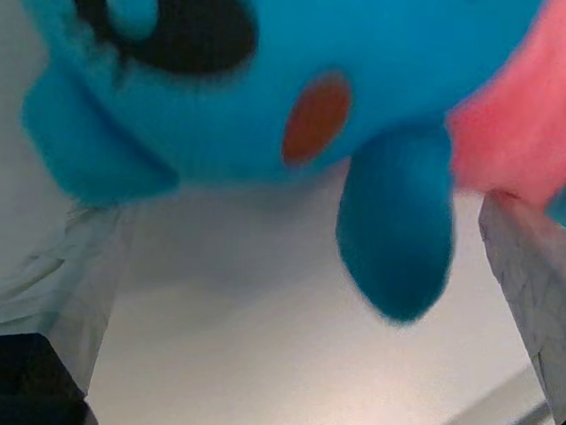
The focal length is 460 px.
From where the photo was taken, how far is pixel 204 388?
5.58 inches

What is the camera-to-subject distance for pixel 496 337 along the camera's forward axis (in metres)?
0.18

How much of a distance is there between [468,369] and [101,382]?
0.13 metres

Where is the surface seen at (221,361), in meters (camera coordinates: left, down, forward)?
(0.019, 0.047, 0.144)

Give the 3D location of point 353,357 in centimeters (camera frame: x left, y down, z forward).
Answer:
(-2.4, 5.0, 16.1)

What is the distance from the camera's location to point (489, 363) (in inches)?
7.23

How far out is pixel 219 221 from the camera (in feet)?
0.47

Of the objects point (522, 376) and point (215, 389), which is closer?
point (215, 389)

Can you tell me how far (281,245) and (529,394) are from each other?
128 mm

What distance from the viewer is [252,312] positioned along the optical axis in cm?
14.7

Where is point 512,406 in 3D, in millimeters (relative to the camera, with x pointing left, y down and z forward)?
(-93, 78, 188)

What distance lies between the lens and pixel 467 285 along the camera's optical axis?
178 millimetres

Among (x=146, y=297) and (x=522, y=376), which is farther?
(x=522, y=376)

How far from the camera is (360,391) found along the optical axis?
162 millimetres

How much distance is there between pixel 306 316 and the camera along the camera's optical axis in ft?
0.51

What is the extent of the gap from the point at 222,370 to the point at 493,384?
112 mm

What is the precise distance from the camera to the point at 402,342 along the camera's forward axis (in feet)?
0.55

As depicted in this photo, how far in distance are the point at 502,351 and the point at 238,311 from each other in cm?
11.2

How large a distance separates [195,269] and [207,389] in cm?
3.7

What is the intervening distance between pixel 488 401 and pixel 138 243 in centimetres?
14.8
